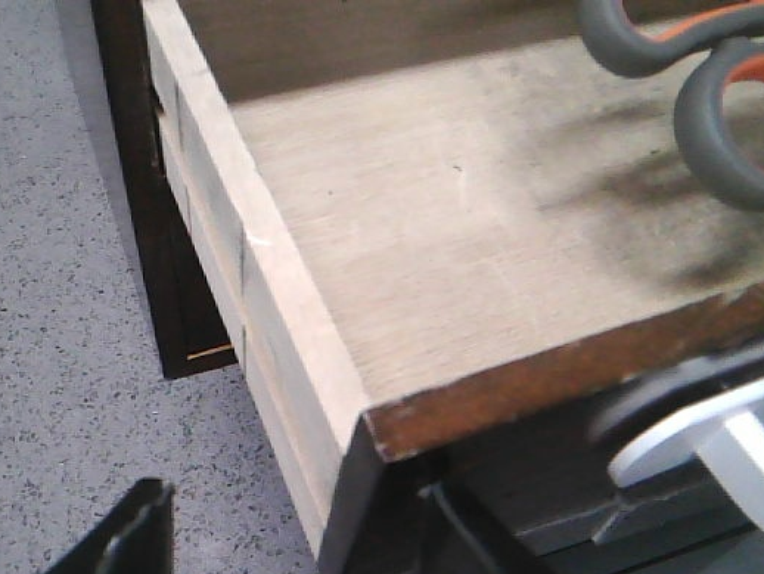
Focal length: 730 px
Operator: Am I, at my fingertips, closer than 30 centimetres to the grey-and-orange-handled scissors seen at [699, 74]?
Robot: Yes
